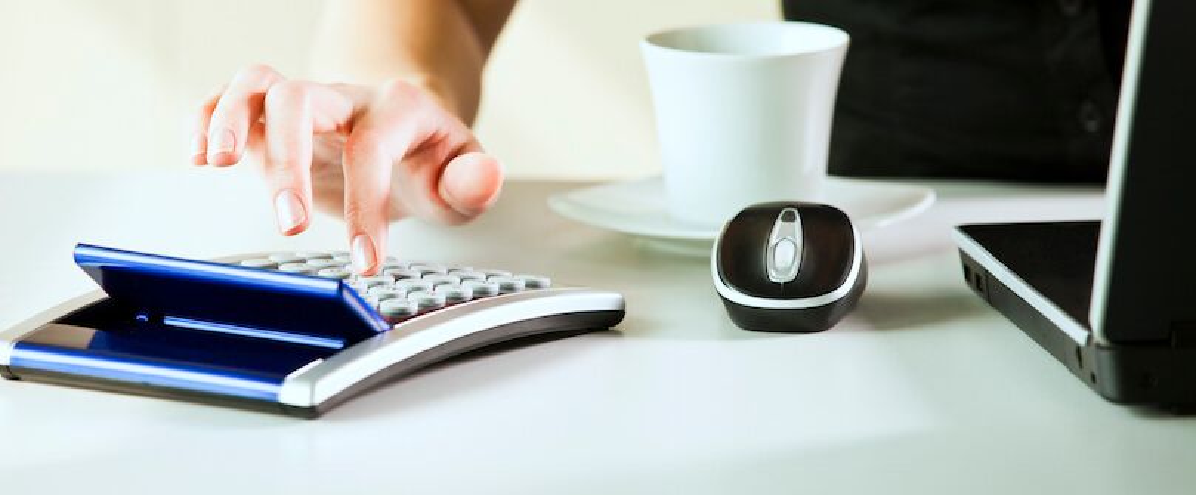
The real width of the black mouse seen at (788, 266) is roughly 5 cm.
The estimated length of the white saucer is 16 cm.
The real-world length of the calculator keypad comes to approximately 11 cm.
The real width of the white ceramic cup is roughly 9 cm.
